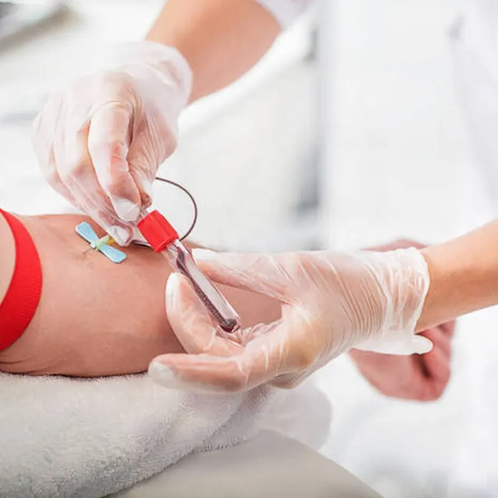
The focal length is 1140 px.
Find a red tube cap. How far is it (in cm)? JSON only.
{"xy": [157, 231], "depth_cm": 71.1}
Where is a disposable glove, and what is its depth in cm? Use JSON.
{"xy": [305, 320], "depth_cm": 70.0}
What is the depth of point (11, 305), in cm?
69.7
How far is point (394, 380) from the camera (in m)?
0.925
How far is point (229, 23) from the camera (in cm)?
94.4
